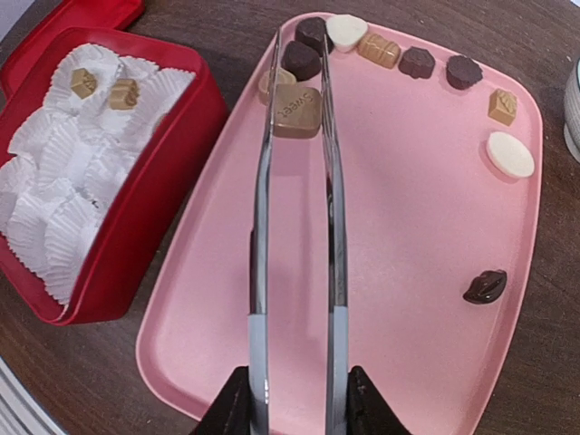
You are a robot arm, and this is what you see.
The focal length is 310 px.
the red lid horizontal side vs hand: left
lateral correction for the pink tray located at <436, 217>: right
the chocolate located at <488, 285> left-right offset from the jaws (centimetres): 11.6 to the right
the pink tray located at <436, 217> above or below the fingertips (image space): above
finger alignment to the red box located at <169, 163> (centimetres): 7.4 to the left, 4.8 up
